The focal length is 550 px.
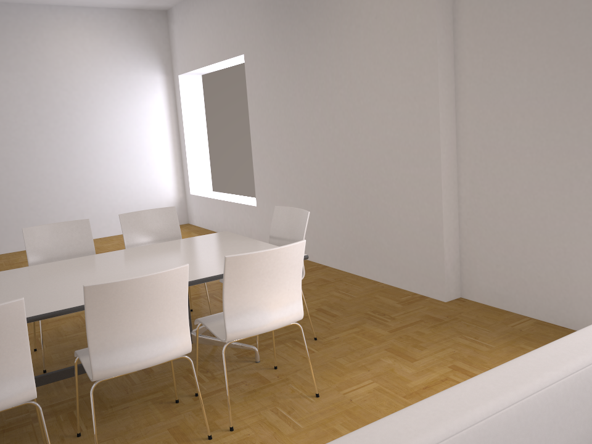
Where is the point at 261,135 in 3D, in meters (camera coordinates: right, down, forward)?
(-0.42, -1.07, 6.73)

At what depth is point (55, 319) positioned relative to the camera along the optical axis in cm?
485

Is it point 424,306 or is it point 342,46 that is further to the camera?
point 342,46

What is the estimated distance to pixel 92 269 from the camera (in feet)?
11.5

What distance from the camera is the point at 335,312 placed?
4.49 metres

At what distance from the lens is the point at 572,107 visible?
11.6ft

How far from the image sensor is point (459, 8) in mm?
4160

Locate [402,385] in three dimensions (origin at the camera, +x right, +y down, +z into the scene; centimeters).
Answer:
(62, 95, 319)

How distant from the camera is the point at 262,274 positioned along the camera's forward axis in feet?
9.24

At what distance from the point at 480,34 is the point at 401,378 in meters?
2.56

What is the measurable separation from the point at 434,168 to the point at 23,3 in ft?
21.4

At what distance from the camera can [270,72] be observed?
20.7ft

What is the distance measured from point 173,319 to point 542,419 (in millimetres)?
1751

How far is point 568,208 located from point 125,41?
7117 mm

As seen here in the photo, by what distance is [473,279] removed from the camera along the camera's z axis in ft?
14.7

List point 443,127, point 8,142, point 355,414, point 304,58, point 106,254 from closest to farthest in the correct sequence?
point 355,414 → point 106,254 → point 443,127 → point 304,58 → point 8,142

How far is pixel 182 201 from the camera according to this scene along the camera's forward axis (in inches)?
365

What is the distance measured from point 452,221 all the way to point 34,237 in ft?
10.6

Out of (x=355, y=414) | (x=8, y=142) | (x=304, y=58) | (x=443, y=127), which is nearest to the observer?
(x=355, y=414)

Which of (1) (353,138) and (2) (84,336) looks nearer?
(2) (84,336)

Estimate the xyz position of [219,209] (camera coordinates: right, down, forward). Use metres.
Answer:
(-1.15, -0.19, 8.18)

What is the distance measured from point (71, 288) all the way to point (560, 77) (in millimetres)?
3314

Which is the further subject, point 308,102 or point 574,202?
point 308,102
